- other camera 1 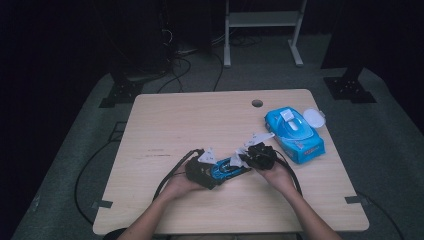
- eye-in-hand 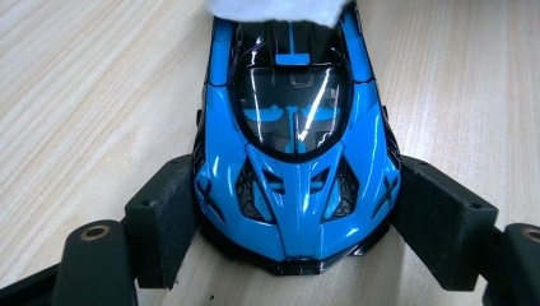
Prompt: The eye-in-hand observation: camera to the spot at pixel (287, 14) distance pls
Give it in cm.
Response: 9.8 cm

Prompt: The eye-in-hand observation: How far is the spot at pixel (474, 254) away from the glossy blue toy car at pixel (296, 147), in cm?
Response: 5.1 cm

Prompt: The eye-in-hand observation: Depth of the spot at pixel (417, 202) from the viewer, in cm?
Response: 7.7 cm

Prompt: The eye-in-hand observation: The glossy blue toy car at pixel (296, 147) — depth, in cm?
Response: 8.2 cm

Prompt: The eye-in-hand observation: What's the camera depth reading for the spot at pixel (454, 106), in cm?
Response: 12.7 cm

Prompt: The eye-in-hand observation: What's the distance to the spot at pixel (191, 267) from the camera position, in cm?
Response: 9.7 cm

